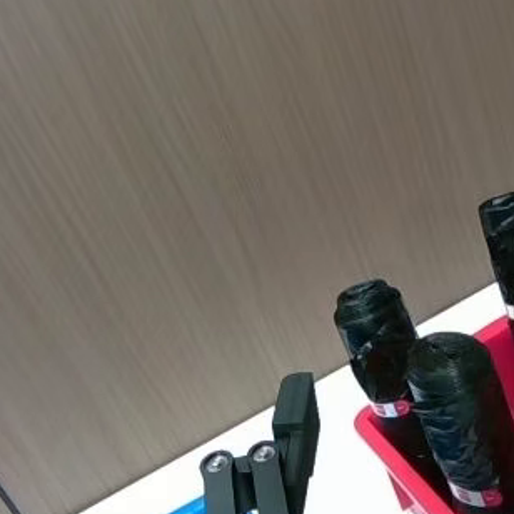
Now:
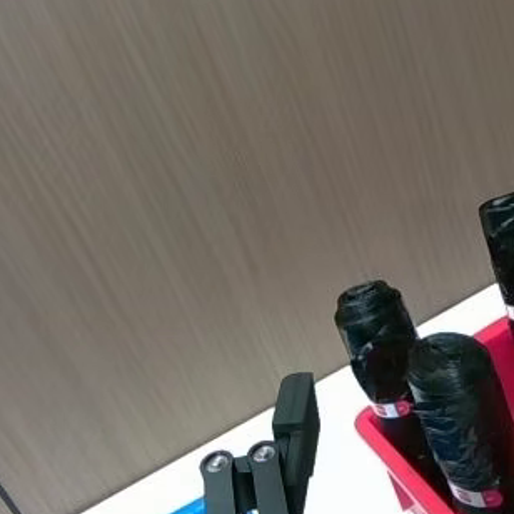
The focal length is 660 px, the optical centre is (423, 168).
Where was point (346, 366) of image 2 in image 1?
[345, 365]
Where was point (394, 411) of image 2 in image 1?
[394, 410]
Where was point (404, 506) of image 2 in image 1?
[404, 506]
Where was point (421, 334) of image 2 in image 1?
[420, 333]
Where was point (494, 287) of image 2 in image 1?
[494, 287]
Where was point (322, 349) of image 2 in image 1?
[322, 348]
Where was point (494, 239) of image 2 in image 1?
[494, 238]
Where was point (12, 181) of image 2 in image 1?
[11, 180]
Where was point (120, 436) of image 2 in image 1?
[120, 436]
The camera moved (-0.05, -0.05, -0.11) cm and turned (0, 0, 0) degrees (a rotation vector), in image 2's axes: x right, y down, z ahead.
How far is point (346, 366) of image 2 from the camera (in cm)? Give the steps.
Same point in image 1: (345, 365)
Lens distortion: small
Without the rotation = (345, 365) rotated by (0, 0, 0) degrees = (345, 365)
Parallax in x = 345 - 346 = -1 px, too small to triangulate
Depth by eye ~ 60.3 cm
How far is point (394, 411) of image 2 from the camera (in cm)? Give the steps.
Same point in image 1: (394, 410)
Lens distortion: small
Without the rotation = (394, 410) rotated by (0, 0, 0) degrees = (394, 410)
Parallax in y = 410 - 411 = -1 px, too small to triangulate
Depth by eye ~ 38.3 cm
